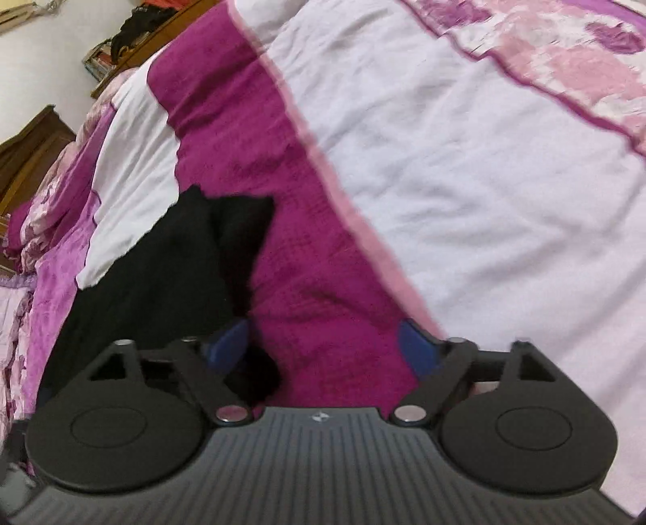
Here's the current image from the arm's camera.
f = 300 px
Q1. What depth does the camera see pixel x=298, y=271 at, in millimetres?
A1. 224 millimetres.

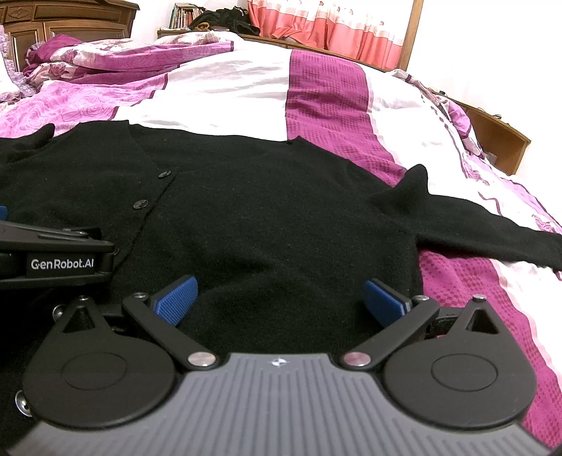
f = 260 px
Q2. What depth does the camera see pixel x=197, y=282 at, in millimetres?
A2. 144 millimetres.

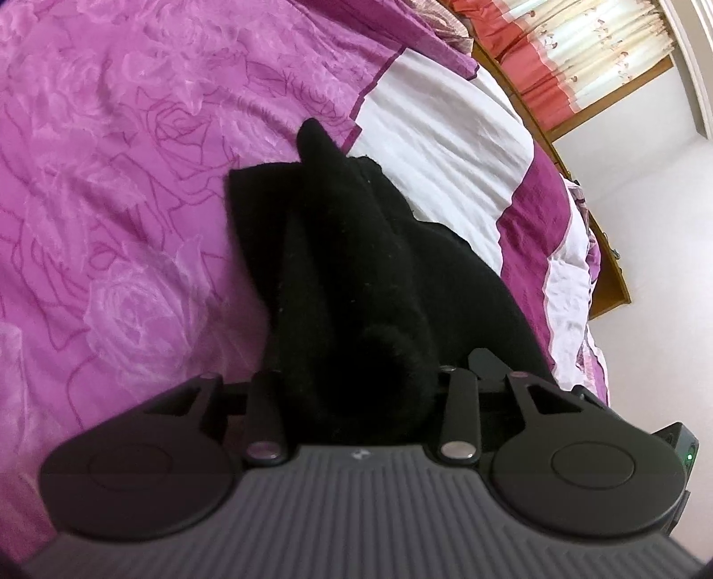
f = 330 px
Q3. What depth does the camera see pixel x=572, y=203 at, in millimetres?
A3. 682 millimetres.

